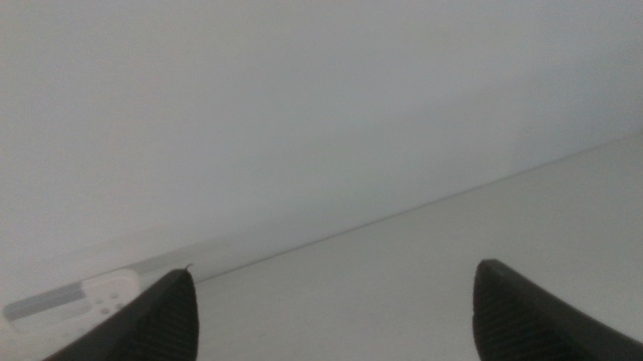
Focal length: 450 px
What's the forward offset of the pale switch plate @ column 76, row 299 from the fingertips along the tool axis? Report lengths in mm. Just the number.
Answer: 288
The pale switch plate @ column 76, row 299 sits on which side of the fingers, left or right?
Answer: left
